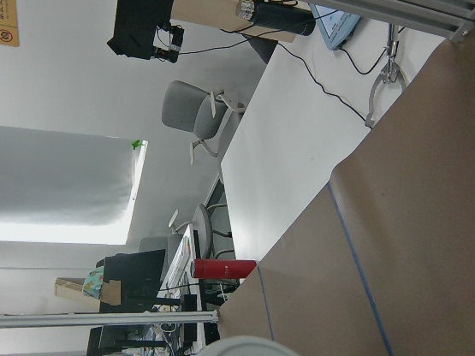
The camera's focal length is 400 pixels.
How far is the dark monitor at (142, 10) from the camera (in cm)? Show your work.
Real span ≈ 14.5 cm
Edge pixels: (117, 6), (169, 16)
Apparent span = √((169 - 117)² + (16 - 6)²) = 53 px
Distance = focal length × real span / apparent span = 400 × 14.5 / 53 = 109.4 cm
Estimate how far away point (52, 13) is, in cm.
241.3
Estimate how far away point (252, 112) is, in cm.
152.7
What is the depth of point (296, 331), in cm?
90.1
